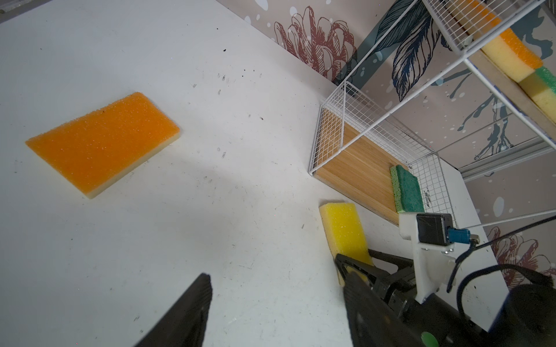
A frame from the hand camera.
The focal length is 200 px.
Any idea how wide the orange sponge @ (101,145) is, in mm? Number only.

72

What is the distance between the camera and the orange sponge @ (101,145), in mm? Number only.

205

How far off is the yellow sponge @ (338,213) from whoever took this picture, in mm? Number only.

325

